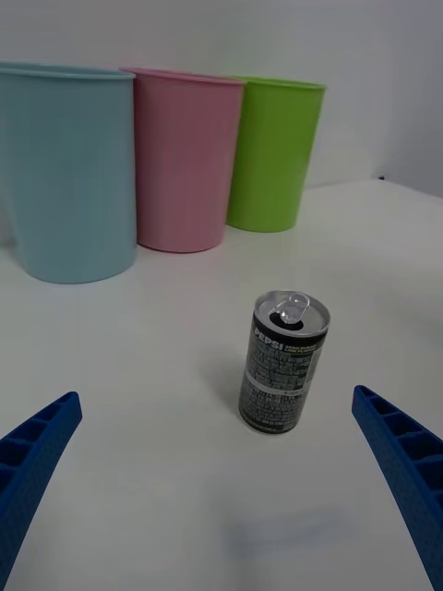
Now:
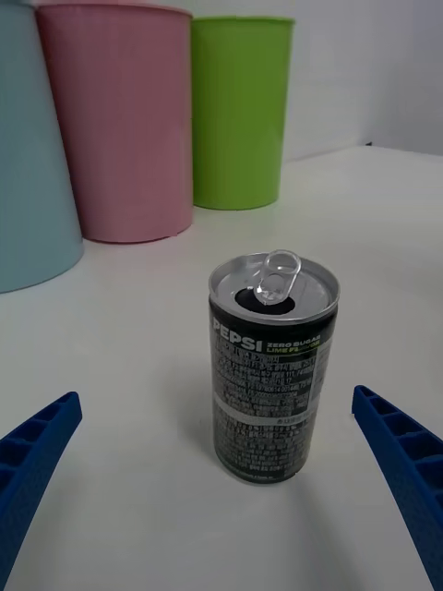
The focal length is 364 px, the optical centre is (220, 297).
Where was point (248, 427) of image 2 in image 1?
[266, 394]
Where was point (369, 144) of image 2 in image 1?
[382, 178]
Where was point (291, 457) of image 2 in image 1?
[289, 417]
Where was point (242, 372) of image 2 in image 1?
[268, 360]
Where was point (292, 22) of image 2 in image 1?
[323, 89]
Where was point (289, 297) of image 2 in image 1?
[300, 321]
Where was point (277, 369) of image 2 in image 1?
[289, 361]
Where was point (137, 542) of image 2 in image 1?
[191, 455]
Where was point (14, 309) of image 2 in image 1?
[89, 297]
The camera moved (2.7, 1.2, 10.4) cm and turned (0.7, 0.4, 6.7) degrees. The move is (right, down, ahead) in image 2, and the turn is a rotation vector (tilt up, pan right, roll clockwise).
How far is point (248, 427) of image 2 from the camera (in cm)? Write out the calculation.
Match in image 1: (266, 394)
Lens distortion: small
Without the rotation = (266, 394) rotated by (-0.7, -0.4, -6.7) degrees = (275, 393)
Shift in y = 393 − 427 = -34 px
Pixels from centre = 393 − 297 = 96 px
Depth = (focal length × move down − pixels from centre × move ahead) ÷ shift = (364 × 1.2 − 96 × 10.4) ÷ (-34) = (436.8 − 998.4) ÷ (-34) = -561.6 ÷ (-34) = 16.5 cm
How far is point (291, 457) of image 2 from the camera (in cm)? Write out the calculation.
Match in image 1: (289, 417)
Lens distortion: small
Without the rotation = (289, 417) rotated by (-0.7, -0.4, -6.7) degrees = (300, 413)
Shift in y = 413 − 457 = -44 px
Pixels from centre = 413 − 297 = 116 px
Depth = (focal length × move down − pixels from centre × move ahead) ÷ shift = (364 × 1.2 − 116 × 10.4) ÷ (-44) = (436.8 − 1206.4) ÷ (-44) = -769.6 ÷ (-44) = 17.5 cm
